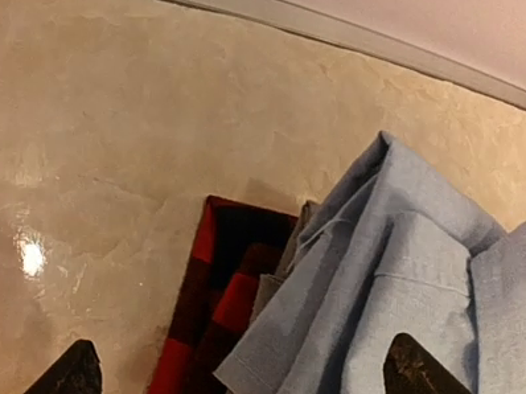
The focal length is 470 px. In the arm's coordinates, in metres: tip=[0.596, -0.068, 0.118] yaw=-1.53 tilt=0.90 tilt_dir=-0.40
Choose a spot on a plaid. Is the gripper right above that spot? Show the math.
Plaid: pixel (239, 241)
Going straight down, the gripper lands at: (123, 324)
Error right in the picture ≈ 0.055 m
Error up in the picture ≈ 0.039 m
Picture right, in the arm's axes = (cos(yaw), sin(yaw)) = (cos(-1.53), sin(-1.53)) = (0.041, -0.999)
Picture up, in the arm's axes = (-sin(yaw), cos(yaw)) = (0.999, 0.041)
Move = error right · picture right + error up · picture up = 0.055 · (0.041, -0.999) + 0.039 · (0.999, 0.041) = (0.041, -0.053) m
Goal = tip + move = (0.596, -0.068) + (0.041, -0.053) = (0.637, -0.121) m
Length of the move = √(0.041² + (-0.053)²) = 0.067 m
Lined up (within 0.02 m)? 0.067 ≥ 0.02, so no
